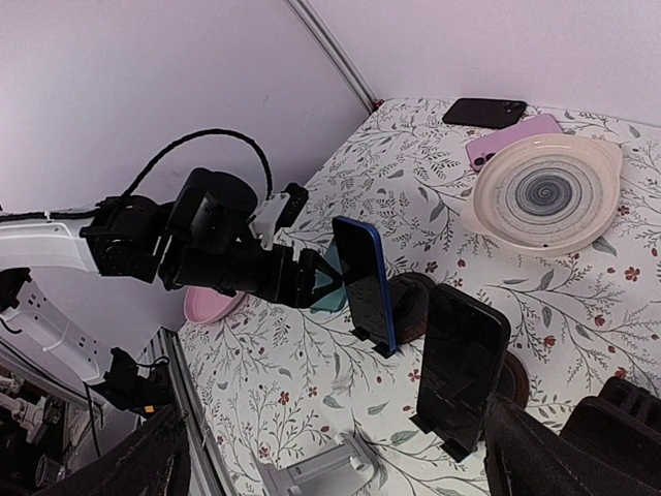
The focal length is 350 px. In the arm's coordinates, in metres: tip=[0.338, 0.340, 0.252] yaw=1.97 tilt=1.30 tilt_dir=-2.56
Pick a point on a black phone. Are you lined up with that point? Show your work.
Black phone: at (467, 340)
Spot straight below the gripper: (494, 477)
Gap right in the image ≈ 0.021 m (as if seen from straight overhead; perspective puts the point's pixel left of the landing spot)
Gap up in the image ≈ 0.086 m
Image right, in the arm's axes = (cos(yaw), sin(yaw)) = (cos(1.97), sin(1.97)) = (-0.389, 0.921)
Image up, in the arm's axes = (-sin(yaw), cos(yaw)) = (-0.921, -0.389)
Move = gap right × image right + gap up × image up = 0.021 × (-0.389, 0.921) + 0.086 × (-0.921, -0.389) = (-0.087, -0.014) m
Target = tip + move = (0.338, 0.340) + (-0.087, -0.014) = (0.251, 0.326) m
Distance to move = √((-0.087)² + (-0.014)²) = 0.088 m
Lined up (within 0.02 m)? 0.088 ≥ 0.02, so no
